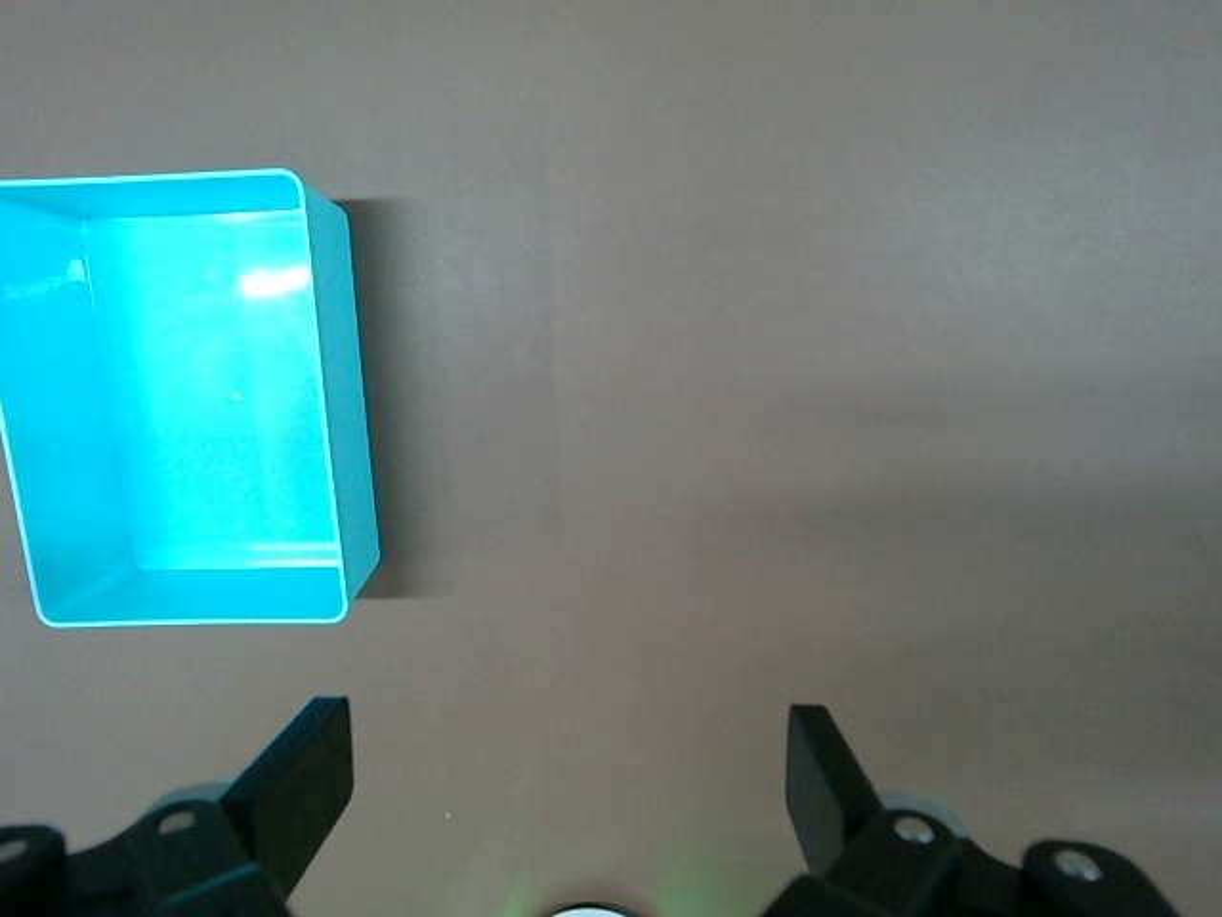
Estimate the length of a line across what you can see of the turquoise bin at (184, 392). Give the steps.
Actual span ~ 32.5 cm
Opposite edges: (176, 175), (194, 624)
Span in the image = sqrt((194 - 176)**2 + (624 - 175)**2) = 449 px
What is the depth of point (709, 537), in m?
0.631
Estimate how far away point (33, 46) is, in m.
0.568
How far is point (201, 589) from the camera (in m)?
0.610
